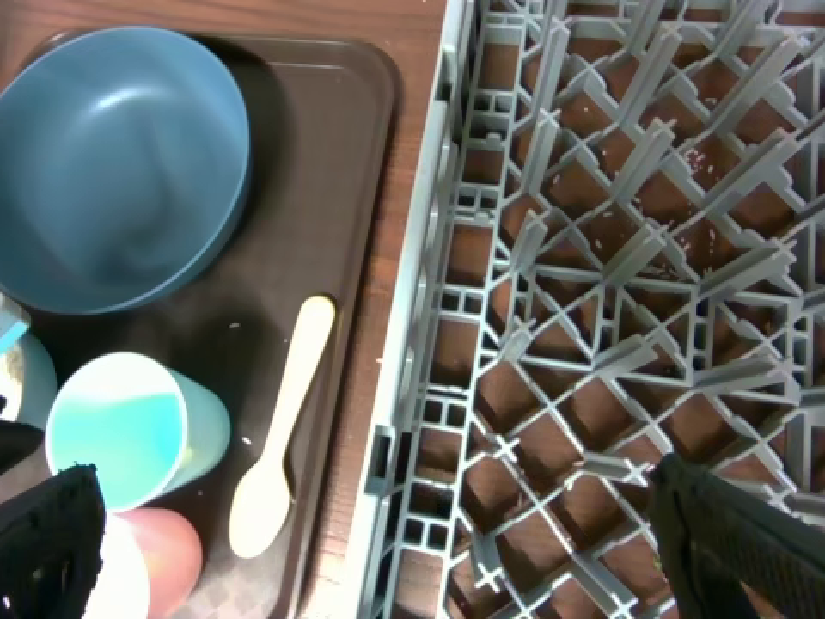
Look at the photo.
1. In this image, should the gripper shift left or right to widen the gap between itself and the dishwasher rack at pixel (751, 337)?
Left
2. Which way in the frame, right or left, does the brown tray at pixel (315, 85) need to be nudged to align with the gripper?
Right
3. To head to the brown tray at pixel (315, 85), should the dishwasher rack at pixel (751, 337) move down or up in the image?
Up
